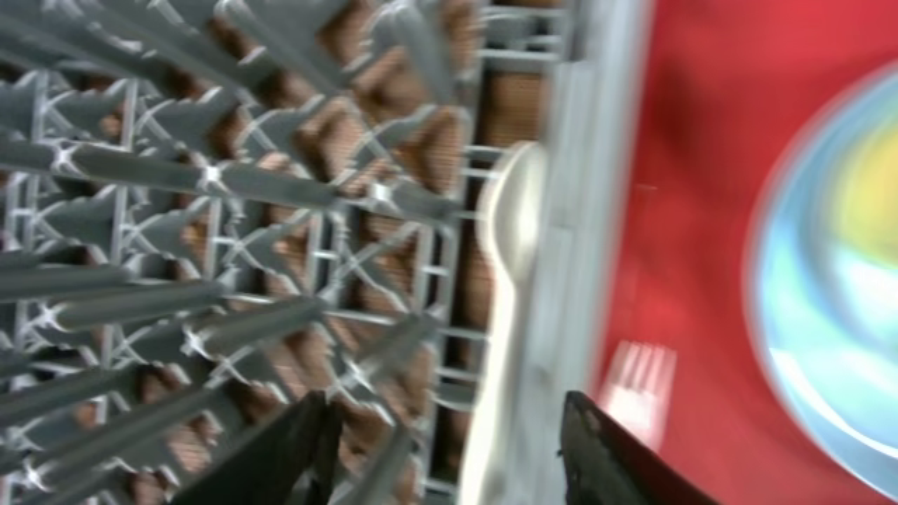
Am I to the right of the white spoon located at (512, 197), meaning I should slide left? No
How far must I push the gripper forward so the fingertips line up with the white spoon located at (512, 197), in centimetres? 9.7
